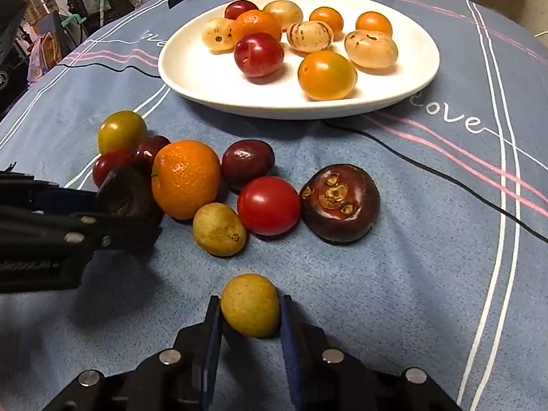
For my lab report, what is the width of the small yellow-brown fruit? (Unit: inches) Reply in plain English. Answer: Close to 1.0 in.
Quick one: depth of the small yellow-brown fruit? (Unit: inches) Reply in plain English. Answer: That's 4.2 in.
